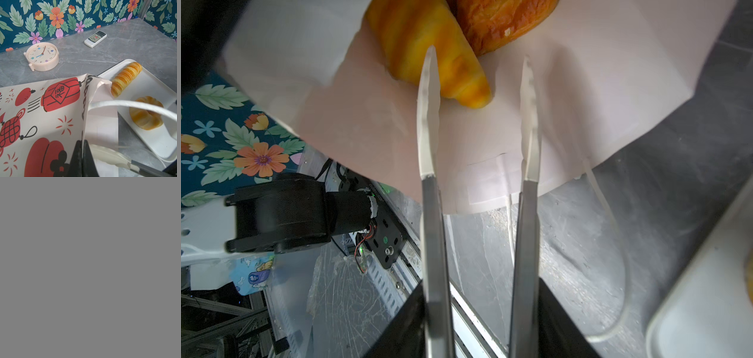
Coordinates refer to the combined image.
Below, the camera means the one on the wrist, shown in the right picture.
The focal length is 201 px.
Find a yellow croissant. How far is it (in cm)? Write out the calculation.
Pixel: (409, 40)
Endpoints: (390, 73), (463, 34)
Size in pixels = √((463 − 390)² + (73 − 34)²) = 83 px
True size ≈ 6.4 cm
Distance from the camera = focal length × true size ÷ size in pixels = 201 × 6.4 ÷ 83 = 15.5 cm
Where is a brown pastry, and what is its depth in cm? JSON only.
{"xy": [500, 21], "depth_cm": 17.3}
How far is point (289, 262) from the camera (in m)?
0.527
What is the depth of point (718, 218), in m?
0.144
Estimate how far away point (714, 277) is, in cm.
14.2
